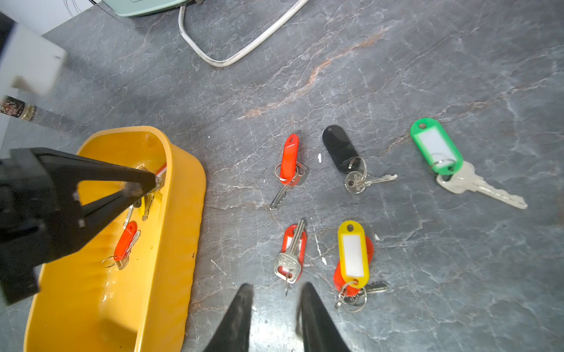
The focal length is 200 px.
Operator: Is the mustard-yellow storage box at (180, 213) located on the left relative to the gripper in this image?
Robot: Yes
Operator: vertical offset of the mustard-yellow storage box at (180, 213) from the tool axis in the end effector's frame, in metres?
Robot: Down: 0.027 metres
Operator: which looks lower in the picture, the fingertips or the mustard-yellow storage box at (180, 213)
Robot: The fingertips
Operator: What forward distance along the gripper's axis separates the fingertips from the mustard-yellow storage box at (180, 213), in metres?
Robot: Approximately 0.090 metres
